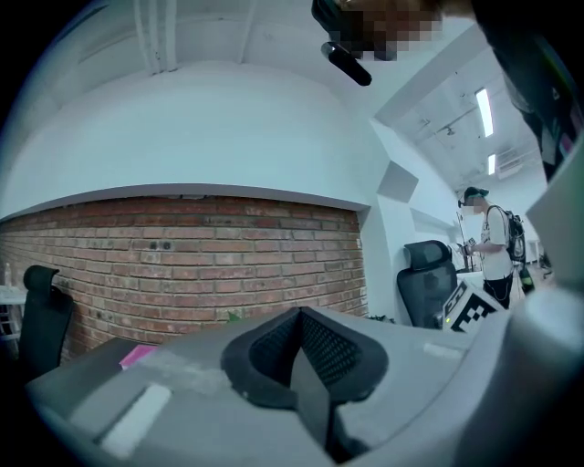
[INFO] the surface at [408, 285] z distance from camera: 54.6 cm
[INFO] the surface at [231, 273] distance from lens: 54.7 cm
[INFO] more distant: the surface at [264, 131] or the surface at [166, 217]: The surface at [264, 131]
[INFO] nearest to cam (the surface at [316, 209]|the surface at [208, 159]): The surface at [208, 159]
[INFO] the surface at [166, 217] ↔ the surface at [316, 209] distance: 75.9 cm
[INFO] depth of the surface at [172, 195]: 51.0 cm
